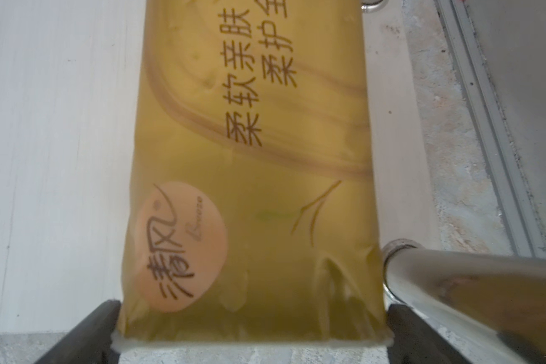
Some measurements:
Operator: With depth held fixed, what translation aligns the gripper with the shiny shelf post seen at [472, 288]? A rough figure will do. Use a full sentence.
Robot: Lining the jaws up with the shiny shelf post seen at [472, 288] requires a translation of 7 cm right and 1 cm up.
